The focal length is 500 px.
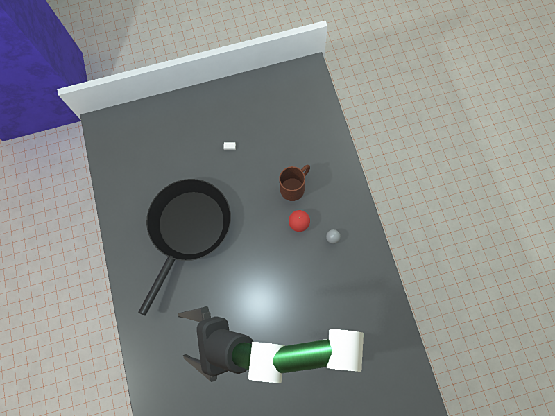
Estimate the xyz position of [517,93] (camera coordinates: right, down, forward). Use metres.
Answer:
(1.101, -0.523, 2.295)

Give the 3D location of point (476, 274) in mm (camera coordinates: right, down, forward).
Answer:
(821, 274, 2068)

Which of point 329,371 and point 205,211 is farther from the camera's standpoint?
point 205,211

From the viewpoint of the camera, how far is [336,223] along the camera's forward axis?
4.719ft

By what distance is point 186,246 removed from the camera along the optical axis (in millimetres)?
1430

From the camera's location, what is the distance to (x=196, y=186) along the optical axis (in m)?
1.46

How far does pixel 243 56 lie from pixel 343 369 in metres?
1.05

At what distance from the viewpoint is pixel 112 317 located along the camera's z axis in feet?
6.79

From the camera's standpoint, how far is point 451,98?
2299 mm

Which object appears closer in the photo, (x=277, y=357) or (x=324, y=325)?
(x=277, y=357)

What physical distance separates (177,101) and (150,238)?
0.45m

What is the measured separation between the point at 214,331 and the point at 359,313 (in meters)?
0.56

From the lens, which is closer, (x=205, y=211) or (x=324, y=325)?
(x=324, y=325)

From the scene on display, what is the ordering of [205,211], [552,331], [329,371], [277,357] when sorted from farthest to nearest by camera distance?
[552,331], [205,211], [329,371], [277,357]

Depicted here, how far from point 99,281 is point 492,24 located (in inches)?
85.16

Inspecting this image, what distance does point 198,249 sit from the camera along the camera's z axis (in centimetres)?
142.7

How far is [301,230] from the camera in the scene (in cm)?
140.0

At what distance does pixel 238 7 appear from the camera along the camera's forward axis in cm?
248.0

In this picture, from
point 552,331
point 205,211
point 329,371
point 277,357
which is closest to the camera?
point 277,357

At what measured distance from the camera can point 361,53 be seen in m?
2.38

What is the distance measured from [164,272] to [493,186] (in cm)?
151.1

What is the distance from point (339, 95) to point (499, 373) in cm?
135.6

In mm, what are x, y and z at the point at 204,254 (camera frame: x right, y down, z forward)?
(-204, 128, 1394)
